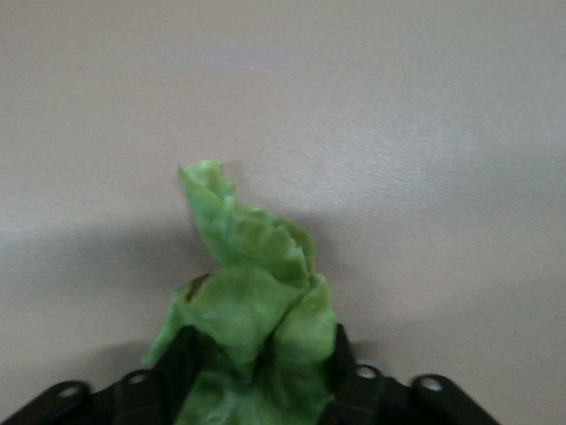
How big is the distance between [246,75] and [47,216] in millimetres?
102

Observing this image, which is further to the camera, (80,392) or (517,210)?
(517,210)

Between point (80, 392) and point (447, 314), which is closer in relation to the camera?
point (80, 392)

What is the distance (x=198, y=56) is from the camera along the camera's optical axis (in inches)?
5.72

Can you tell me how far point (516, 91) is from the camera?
0.481 ft

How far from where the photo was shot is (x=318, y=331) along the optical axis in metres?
0.123

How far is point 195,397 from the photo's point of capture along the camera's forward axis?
128 millimetres

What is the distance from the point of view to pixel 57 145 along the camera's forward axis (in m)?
0.142

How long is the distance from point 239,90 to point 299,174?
1.73 inches

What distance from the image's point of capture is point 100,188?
0.465ft

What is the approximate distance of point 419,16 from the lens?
14.6 centimetres

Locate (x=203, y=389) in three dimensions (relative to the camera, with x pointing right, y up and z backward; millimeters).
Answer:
(-31, -67, -130)

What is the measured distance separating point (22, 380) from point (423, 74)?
0.213 m

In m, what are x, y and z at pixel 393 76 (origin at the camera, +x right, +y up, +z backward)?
(0.047, 0.059, -0.146)

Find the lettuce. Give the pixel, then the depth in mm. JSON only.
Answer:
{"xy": [252, 311], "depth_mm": 125}

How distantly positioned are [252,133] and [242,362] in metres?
0.090

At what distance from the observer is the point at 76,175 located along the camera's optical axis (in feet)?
0.465
